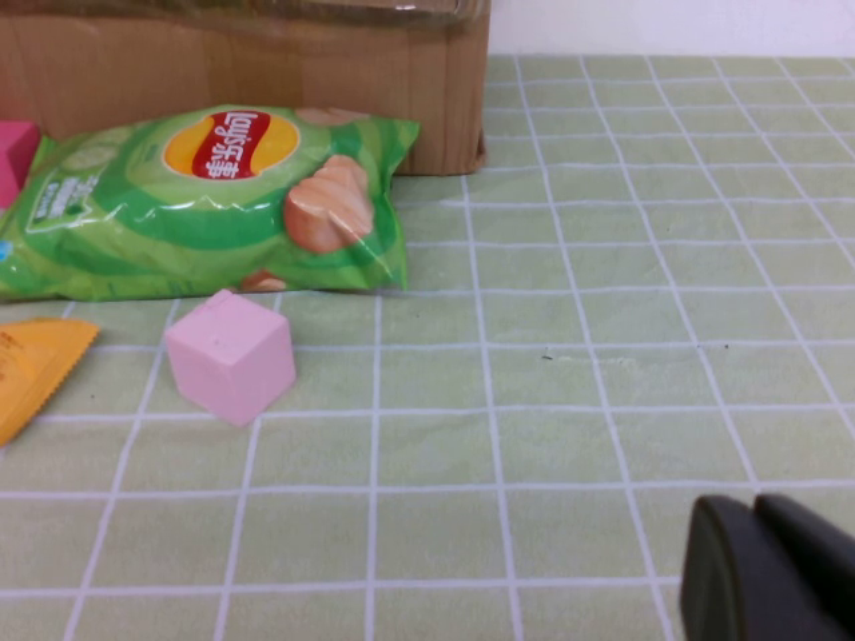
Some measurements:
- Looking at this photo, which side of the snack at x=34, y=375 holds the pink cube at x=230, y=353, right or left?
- Right.
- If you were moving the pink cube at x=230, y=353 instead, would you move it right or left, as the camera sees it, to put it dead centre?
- Right.
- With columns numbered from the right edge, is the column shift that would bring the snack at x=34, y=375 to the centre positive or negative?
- Negative.
